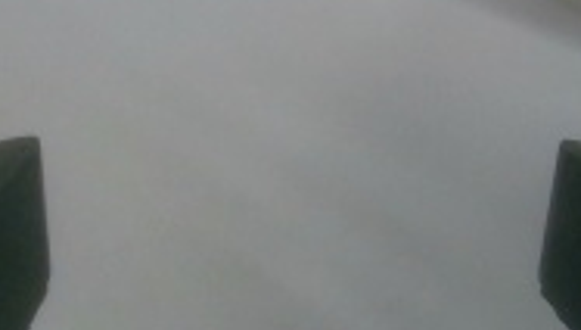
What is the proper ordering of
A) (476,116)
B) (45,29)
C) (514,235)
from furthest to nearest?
(45,29), (476,116), (514,235)

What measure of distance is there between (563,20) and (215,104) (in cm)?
11.6

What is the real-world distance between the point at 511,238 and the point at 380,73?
0.209 ft

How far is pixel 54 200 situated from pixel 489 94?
131 millimetres

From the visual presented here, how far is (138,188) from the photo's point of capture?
0.622 feet

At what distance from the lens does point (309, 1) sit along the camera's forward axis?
0.231 m

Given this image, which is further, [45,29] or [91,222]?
[45,29]

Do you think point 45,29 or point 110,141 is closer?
point 110,141

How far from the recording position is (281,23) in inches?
8.84

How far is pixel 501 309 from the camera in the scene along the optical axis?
0.171 m

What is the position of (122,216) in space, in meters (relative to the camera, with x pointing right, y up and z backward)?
(-0.047, -0.014, -0.185)

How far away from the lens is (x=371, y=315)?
170mm

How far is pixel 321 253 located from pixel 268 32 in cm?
8.1

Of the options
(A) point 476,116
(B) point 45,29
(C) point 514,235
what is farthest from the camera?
(B) point 45,29

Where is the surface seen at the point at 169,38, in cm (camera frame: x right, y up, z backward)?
(-4.1, 4.2, -22.1)

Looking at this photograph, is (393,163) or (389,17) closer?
(393,163)

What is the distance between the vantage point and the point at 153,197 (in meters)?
0.188

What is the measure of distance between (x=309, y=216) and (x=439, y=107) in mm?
54

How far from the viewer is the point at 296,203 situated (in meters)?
0.187

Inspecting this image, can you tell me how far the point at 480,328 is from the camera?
16.8 centimetres

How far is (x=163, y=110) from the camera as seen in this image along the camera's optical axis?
0.672 feet

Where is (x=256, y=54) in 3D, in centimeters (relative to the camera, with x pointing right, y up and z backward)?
(-1.1, 3.6, -21.7)

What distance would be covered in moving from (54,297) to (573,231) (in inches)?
5.06
